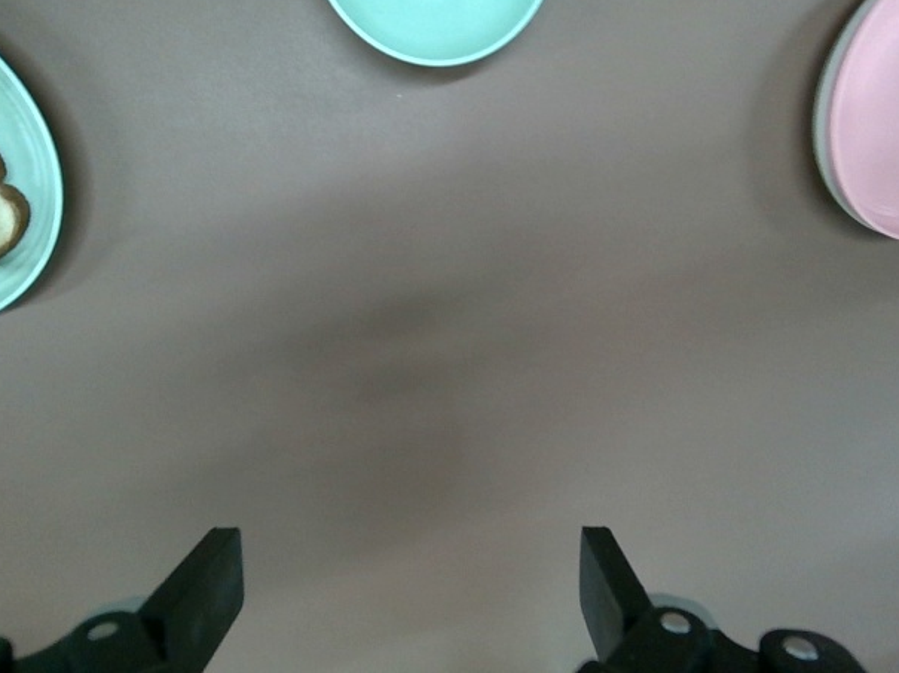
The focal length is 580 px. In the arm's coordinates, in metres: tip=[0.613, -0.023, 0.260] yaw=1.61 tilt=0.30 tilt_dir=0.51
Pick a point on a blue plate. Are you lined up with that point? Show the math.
Blue plate: pixel (433, 12)
Going straight down, the gripper lands at: (382, 286)
Error right in the image: about 0.041 m
Error up in the image: about 0.173 m
Image right, in the arm's axes = (cos(yaw), sin(yaw)) = (cos(1.61), sin(1.61)) = (-0.039, 0.999)
Image up, in the arm's axes = (-sin(yaw), cos(yaw)) = (-0.999, -0.039)
Move = error right * image right + error up * image up = 0.041 * (-0.039, 0.999) + 0.173 * (-0.999, -0.039) = (-0.174, 0.034) m
Target = tip + move = (0.613, -0.023) + (-0.174, 0.034) = (0.439, 0.011) m
Distance to move = sqrt((-0.174)^2 + 0.034^2) = 0.177 m
Lined up (within 0.02 m)? 0.177 >= 0.02, so no
